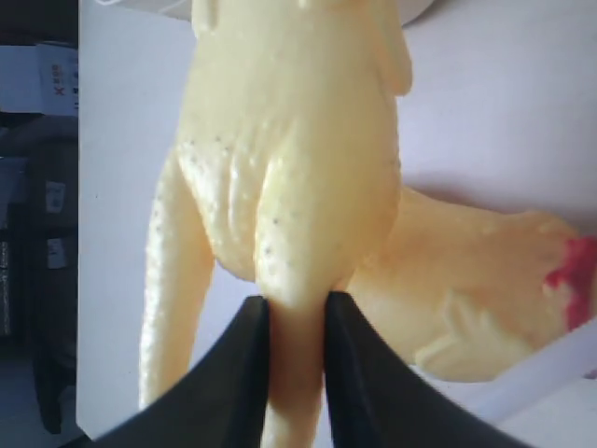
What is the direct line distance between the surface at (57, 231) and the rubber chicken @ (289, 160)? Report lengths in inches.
Roughly 78.6 inches
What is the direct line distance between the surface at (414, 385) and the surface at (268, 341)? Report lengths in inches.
Roughly 1.5 inches
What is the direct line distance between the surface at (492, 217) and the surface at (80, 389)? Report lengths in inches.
Roughly 30.5 inches
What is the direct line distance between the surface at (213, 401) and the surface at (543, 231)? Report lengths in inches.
Roughly 6.5 inches
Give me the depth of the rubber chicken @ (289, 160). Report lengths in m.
Roughly 0.120 metres
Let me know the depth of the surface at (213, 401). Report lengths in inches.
Roughly 2.8 inches
